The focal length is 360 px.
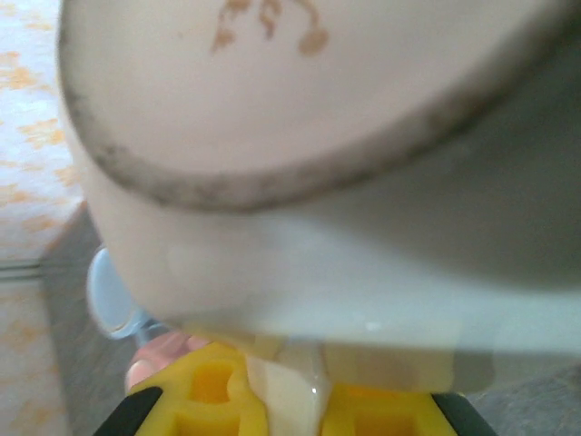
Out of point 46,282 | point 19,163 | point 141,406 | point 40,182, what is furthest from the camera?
point 46,282

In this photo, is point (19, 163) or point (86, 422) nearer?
point (19, 163)

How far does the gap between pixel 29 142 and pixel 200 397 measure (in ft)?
1.680

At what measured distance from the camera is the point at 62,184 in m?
0.534

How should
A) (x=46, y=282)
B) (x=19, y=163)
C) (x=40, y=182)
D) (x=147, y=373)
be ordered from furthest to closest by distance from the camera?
(x=46, y=282) > (x=40, y=182) > (x=19, y=163) > (x=147, y=373)

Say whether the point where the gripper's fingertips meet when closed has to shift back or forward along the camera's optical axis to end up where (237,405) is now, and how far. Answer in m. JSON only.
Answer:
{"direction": "back", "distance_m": 0.035}

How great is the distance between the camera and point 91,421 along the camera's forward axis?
53.0 cm

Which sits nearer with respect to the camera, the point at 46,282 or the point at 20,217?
the point at 20,217

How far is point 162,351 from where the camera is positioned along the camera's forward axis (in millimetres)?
277

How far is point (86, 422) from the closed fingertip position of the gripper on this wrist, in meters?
0.614

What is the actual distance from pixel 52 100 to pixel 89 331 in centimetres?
34.5

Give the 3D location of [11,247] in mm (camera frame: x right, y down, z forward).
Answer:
(-495, 57, 615)

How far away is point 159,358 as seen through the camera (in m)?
0.272

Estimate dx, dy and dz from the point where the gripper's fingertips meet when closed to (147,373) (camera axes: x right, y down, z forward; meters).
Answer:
(-0.115, 0.089, 0.183)

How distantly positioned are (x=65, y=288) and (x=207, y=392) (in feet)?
2.162

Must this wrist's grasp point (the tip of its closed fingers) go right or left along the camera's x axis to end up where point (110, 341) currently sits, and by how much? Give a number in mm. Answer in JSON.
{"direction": "left", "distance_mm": 268}

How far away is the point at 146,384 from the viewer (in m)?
0.064

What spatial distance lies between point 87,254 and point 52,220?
0.102 m

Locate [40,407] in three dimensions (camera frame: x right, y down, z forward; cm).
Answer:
(-42.9, 32.5, 59.5)

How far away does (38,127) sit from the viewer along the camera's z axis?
431mm

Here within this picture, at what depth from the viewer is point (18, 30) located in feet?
1.092

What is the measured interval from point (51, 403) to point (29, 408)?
0.031m

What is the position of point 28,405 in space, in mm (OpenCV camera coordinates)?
(-441, 316, 585)

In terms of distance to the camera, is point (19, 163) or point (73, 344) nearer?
point (19, 163)

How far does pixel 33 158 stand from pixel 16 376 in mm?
388

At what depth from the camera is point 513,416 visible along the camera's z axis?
0.763 feet

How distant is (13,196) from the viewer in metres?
0.514
